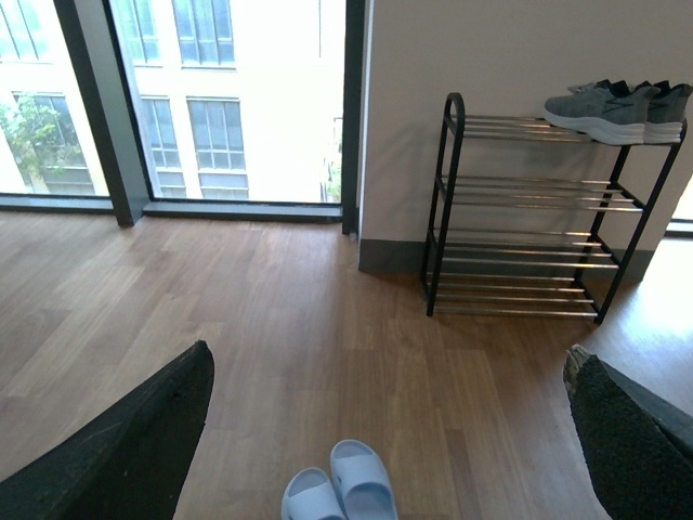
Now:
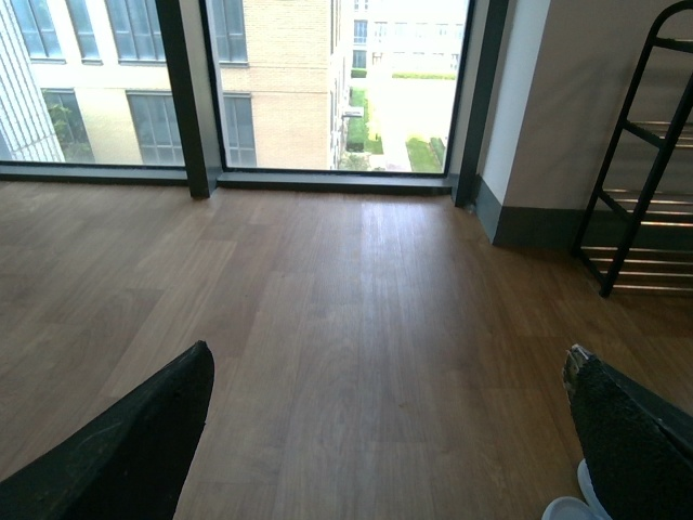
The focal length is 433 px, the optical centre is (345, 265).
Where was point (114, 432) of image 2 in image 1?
on the gripper
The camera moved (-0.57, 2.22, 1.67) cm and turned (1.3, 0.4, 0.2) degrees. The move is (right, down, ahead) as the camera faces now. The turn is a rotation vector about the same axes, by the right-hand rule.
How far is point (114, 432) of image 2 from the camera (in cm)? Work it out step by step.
Match in image 1: it moves with the camera, so can't triangulate
Depth by eye ≈ 6.8 cm
